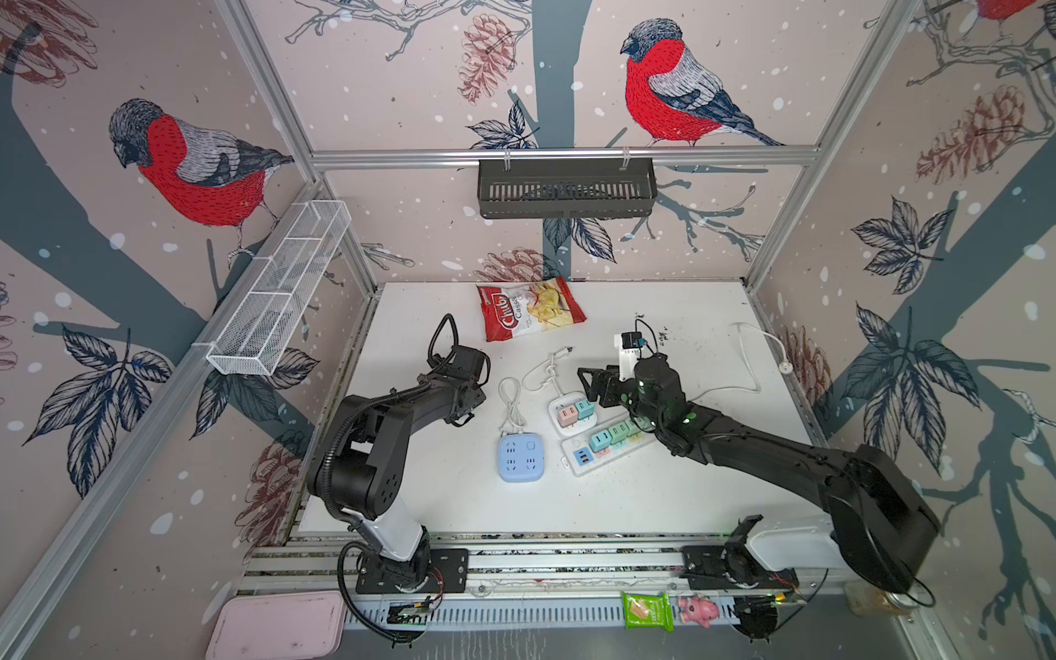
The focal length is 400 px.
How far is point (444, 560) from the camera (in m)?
0.755
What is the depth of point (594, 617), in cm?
70.6
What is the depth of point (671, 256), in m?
1.214
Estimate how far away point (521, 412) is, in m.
0.956
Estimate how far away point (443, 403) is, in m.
0.654
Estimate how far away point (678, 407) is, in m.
0.659
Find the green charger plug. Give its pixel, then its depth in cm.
(616, 433), 84.9 cm
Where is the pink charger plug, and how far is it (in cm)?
(567, 417), 87.5 cm
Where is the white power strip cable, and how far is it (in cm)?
(785, 367), 101.8 cm
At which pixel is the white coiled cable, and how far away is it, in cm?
(510, 389), 100.1 cm
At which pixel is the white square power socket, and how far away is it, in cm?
(580, 427), 90.3 cm
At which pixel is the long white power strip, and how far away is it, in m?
(621, 449), 0.871 m
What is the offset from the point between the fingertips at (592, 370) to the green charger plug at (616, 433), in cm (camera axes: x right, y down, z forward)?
5.2, 13.4, 0.3
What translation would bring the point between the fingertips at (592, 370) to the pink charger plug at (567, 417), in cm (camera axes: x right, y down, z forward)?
-5.2, 10.6, 2.9
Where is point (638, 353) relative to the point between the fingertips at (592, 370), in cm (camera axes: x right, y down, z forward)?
7.0, -4.7, -10.8
